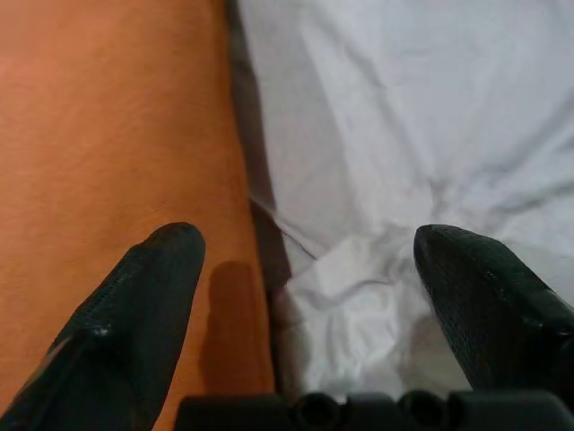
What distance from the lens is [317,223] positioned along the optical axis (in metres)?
0.191

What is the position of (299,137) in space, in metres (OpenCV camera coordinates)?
(0.008, -0.043, 0.211)

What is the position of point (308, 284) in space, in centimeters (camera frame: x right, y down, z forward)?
(1.1, 3.4, 17.0)

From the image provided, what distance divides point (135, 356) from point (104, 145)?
13.1cm

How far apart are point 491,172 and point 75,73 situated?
0.648 feet

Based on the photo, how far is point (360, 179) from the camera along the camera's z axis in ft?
0.603

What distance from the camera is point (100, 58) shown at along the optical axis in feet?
0.585

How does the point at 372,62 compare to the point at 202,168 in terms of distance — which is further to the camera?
the point at 372,62

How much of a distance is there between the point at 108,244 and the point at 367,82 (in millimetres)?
151

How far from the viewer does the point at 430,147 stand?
166 mm

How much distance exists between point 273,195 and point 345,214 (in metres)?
0.048

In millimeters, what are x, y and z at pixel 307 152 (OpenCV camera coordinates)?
(13, -34, 206)

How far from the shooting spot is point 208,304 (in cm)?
14.0

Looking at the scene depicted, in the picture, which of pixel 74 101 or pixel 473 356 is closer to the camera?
pixel 473 356

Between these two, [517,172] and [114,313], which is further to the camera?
[517,172]

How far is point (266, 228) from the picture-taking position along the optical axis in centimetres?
20.7

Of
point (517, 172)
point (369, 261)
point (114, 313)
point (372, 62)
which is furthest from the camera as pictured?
point (372, 62)

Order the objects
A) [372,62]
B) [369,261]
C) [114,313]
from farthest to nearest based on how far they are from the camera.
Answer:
[372,62], [369,261], [114,313]

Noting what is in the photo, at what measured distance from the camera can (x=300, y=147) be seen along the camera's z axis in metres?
0.209

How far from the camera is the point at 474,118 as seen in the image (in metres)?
0.157

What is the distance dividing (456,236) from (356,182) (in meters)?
0.100

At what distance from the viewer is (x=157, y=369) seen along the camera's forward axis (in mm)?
71
